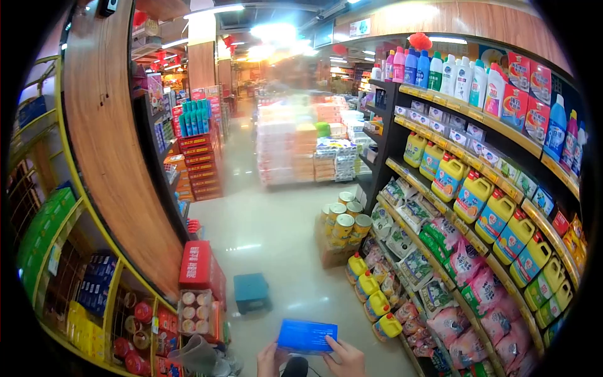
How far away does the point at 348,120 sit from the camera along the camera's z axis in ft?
8.834

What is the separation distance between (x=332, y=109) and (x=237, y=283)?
8.441ft

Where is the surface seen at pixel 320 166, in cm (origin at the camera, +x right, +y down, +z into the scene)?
(25.9, -31.1, 263.3)

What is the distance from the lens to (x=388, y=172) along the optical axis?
1.300 metres

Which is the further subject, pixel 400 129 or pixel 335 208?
pixel 335 208

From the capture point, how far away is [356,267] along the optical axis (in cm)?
147.9

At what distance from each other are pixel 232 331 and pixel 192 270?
0.582 metres

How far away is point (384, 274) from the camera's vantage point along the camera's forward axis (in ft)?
4.308

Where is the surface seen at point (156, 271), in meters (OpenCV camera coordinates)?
(-0.792, 0.452, 0.765)

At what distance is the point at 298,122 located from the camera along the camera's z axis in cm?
243.2

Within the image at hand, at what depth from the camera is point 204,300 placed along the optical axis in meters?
0.916

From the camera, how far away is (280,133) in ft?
7.589

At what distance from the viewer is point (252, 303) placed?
1248mm

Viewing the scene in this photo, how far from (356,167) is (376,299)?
77.68 inches

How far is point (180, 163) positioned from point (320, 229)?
1932mm

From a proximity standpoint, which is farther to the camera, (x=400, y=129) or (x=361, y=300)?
(x=361, y=300)

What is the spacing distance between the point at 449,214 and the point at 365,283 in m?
0.892

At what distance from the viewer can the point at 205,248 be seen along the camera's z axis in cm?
119.5

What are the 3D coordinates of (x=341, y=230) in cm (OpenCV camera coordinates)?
(31.9, 33.6, 150.9)

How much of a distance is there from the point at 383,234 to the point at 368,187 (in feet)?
1.264
